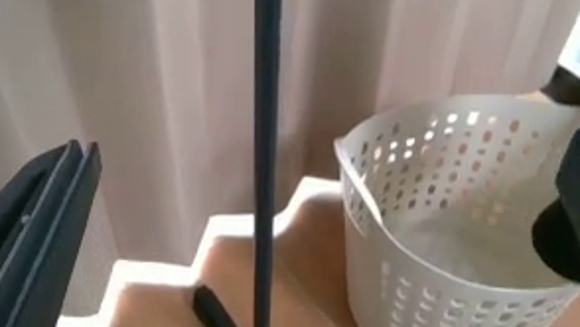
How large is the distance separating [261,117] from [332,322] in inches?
26.02

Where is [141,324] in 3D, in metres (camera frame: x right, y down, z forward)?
(-0.262, 0.284, 1.126)

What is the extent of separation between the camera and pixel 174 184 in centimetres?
99.3

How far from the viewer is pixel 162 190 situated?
1009 millimetres

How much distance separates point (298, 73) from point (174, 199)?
0.949 feet

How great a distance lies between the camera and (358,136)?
1.02 m

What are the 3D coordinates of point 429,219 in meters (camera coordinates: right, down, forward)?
(0.276, 0.113, 1.292)

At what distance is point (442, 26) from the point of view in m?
1.24

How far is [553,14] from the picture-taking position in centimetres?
145.7

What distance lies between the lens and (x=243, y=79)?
1.02 meters

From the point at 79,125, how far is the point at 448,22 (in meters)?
0.71

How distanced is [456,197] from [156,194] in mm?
587

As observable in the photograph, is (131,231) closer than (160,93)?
No

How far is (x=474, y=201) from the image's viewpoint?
125.8cm

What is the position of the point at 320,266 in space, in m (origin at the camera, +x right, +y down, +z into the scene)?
(0.059, 0.203, 1.262)

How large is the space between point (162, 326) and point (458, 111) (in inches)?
25.10

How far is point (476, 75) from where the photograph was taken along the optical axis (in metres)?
1.46

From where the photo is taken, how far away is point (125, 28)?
0.79m

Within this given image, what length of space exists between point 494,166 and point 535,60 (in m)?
0.50
